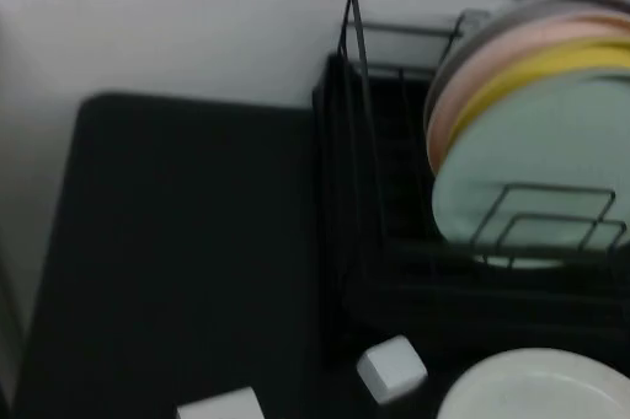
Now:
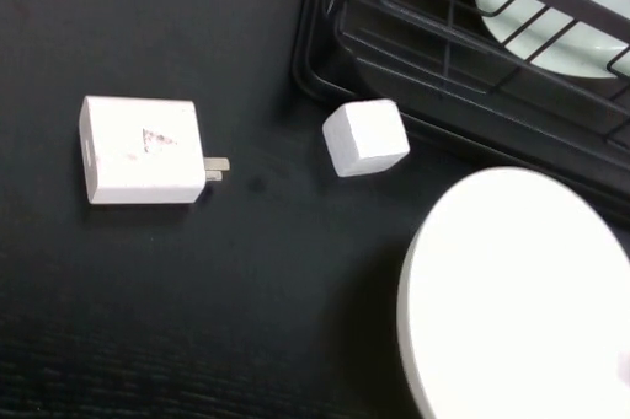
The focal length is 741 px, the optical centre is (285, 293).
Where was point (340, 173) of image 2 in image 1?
[379, 401]
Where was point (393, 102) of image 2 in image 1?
[402, 336]
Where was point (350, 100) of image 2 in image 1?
[369, 345]
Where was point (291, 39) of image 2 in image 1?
[316, 308]
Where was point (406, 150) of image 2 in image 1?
[424, 371]
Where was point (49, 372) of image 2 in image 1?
out of view
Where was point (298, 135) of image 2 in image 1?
[339, 381]
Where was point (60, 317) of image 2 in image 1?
out of view
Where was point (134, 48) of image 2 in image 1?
[204, 354]
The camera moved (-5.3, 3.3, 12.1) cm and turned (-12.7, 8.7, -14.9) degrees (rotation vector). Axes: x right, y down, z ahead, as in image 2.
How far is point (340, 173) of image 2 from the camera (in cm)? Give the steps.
Same point in image 1: (379, 401)
Lens distortion: small
Without the rotation = (379, 401) rotated by (12.7, -8.7, 14.9) degrees = (257, 243)
Shift in x = 257 − 340 = -83 px
Pixels from centre = 257 − 285 = -28 px
Depth = (focal length × move right − pixels from centre × move ahead) / shift = (741 × (-5.3) − (-28) × 12.1) / (-83) = (-3927.3 − (-338.8)) / (-83) = -3588.5 / (-83) = 43.2 cm
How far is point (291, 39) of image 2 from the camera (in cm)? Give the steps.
Same point in image 1: (316, 308)
Lens distortion: small
Without the rotation = (316, 308) rotated by (12.7, -8.7, 14.9) degrees = (220, 136)
Shift in y = 136 − 39 = 97 px
Pixels from centre = 136 − 293 = -157 px
Depth = (focal length × move down − pixels from centre × move ahead) / shift = (741 × 3.3 − (-157) × 12.1) / 97 = (2445.3 − (-1899.7)) / 97 = 4345 / 97 = 44.8 cm
